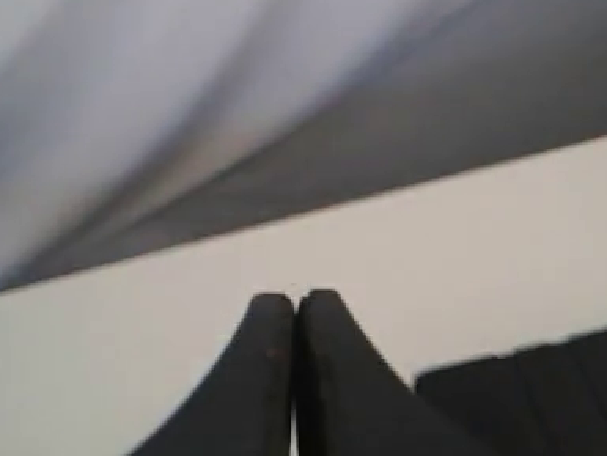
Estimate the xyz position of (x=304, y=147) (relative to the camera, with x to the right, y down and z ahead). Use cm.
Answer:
(0.1, -10.7, 101.9)

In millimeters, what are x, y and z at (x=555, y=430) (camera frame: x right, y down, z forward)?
(162, 129, 515)

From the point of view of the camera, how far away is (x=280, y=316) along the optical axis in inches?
4.20

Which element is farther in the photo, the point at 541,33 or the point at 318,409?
the point at 541,33

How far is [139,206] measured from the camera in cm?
102.6

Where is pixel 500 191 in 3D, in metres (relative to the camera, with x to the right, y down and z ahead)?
(0.186, -0.035, 0.736)

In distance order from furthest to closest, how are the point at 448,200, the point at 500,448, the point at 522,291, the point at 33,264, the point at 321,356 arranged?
1. the point at 33,264
2. the point at 448,200
3. the point at 522,291
4. the point at 500,448
5. the point at 321,356

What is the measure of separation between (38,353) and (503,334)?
416 mm

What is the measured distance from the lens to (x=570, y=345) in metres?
0.55

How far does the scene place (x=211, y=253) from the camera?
76.3 cm

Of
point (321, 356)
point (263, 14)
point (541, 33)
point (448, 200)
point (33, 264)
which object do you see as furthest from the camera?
point (33, 264)

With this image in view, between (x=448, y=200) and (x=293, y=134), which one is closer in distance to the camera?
(x=448, y=200)

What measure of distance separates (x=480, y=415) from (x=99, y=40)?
0.56 metres

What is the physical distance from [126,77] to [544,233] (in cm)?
48.7

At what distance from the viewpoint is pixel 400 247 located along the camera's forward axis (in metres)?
0.72

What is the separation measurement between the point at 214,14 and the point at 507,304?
1.461ft

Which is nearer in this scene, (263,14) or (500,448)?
(500,448)

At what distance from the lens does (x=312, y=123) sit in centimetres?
99.2

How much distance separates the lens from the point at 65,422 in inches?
26.15

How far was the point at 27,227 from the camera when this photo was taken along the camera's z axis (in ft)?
3.31

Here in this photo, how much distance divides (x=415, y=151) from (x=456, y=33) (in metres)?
0.19

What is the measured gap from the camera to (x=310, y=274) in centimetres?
71.8

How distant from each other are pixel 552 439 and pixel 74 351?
0.42m
